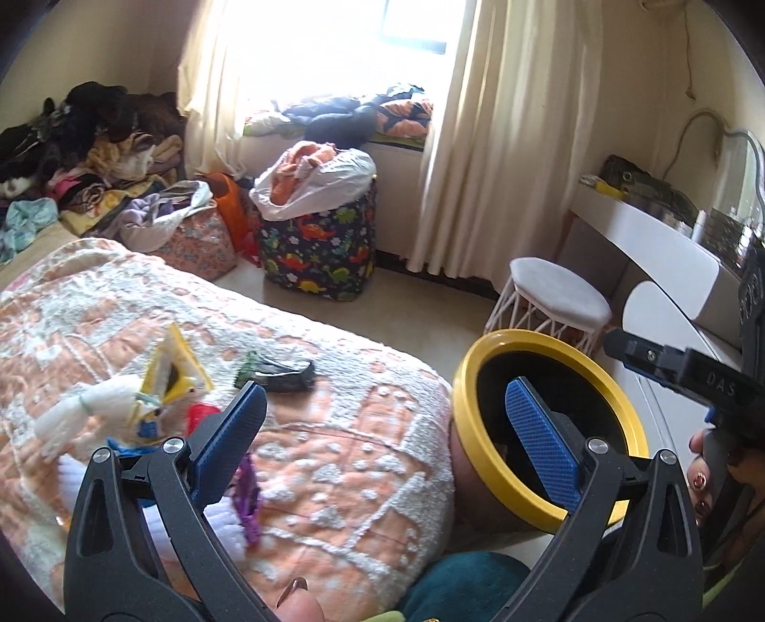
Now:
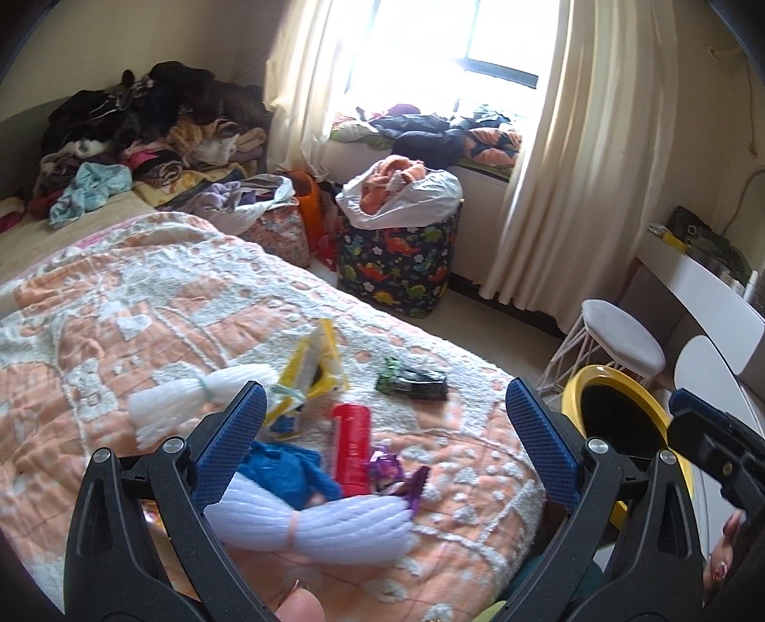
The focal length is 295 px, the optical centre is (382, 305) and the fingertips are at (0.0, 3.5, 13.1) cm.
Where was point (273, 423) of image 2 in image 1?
[137, 429]
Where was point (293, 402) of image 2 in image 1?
[143, 408]
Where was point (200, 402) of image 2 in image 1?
[82, 416]
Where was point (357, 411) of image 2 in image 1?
[205, 411]
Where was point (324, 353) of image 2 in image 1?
[177, 356]
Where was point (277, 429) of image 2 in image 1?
[143, 434]
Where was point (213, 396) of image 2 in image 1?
[92, 409]
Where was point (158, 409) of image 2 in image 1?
[52, 427]
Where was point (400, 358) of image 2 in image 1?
[266, 350]
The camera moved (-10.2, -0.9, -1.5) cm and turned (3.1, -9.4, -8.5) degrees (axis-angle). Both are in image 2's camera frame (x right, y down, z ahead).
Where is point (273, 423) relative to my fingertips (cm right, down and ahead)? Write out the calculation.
Match in image 1: (137, 429)
Lens distortion: too large to triangulate
Estimated depth ~ 20.8 cm
Right of the camera ~ -8.6 cm
Down from the camera ~ 9.3 cm
From the fingertips = (right, down, depth) - fingertips = (-8.6, 9.3, 20.8) - (0.0, 3.5, 13.1) = (-8.6, 5.8, 7.7) cm
Would closing now pinch that exact spot? no
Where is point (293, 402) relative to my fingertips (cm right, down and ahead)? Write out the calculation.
Match in image 1: (143, 408)
Lens distortion: too large to triangulate
Estimated depth ~ 21.2 cm
Right of the camera ~ -6.9 cm
Down from the camera ~ 7.5 cm
From the fingertips = (right, down, depth) - fingertips = (-6.9, 7.5, 21.2) - (0.0, 3.5, 13.1) = (-6.9, 4.0, 8.1) cm
Would closing now pinch that exact spot? no
